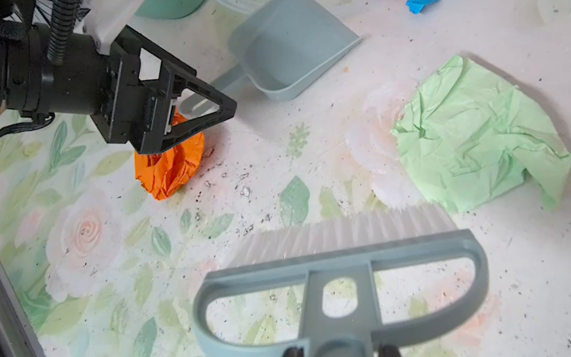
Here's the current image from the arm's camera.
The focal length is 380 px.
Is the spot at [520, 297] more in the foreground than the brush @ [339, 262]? no
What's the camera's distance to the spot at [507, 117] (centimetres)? about 26.6 centimetres
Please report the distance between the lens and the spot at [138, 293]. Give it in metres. about 0.403 metres
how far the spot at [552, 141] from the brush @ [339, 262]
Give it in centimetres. about 22.1 centimetres
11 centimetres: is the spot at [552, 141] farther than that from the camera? yes
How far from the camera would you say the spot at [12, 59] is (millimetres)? about 262 millimetres
